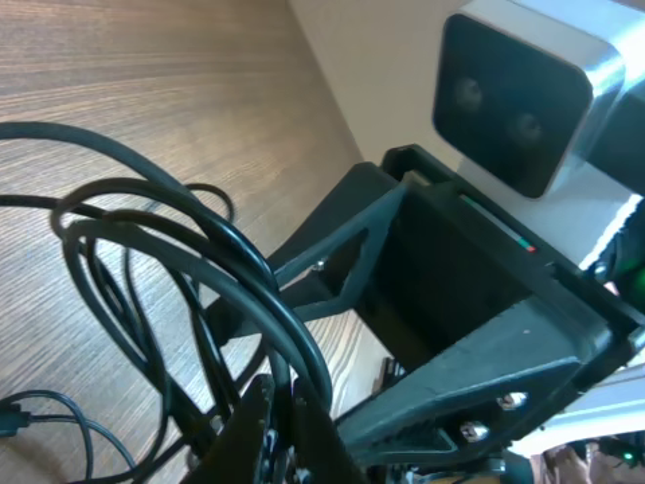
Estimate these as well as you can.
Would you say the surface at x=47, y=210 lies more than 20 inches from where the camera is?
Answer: no
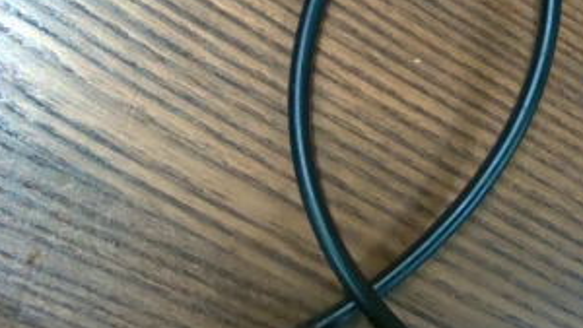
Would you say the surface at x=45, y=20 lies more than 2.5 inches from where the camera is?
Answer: yes
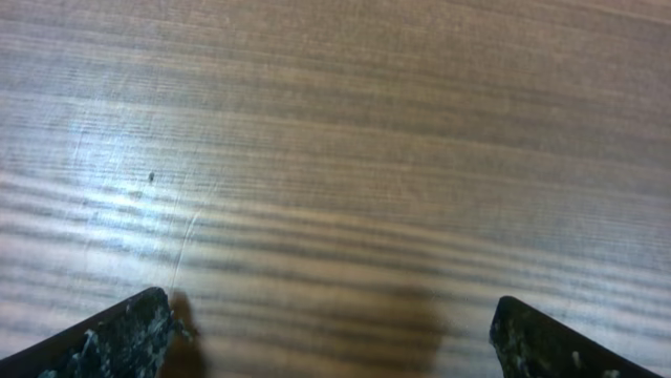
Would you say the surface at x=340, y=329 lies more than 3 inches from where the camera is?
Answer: yes
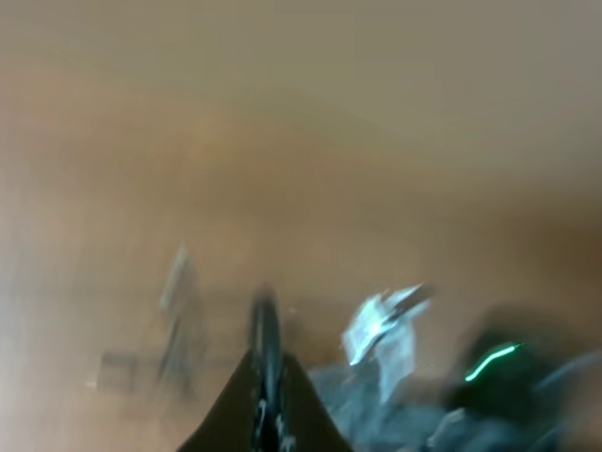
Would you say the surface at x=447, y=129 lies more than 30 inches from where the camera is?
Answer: no
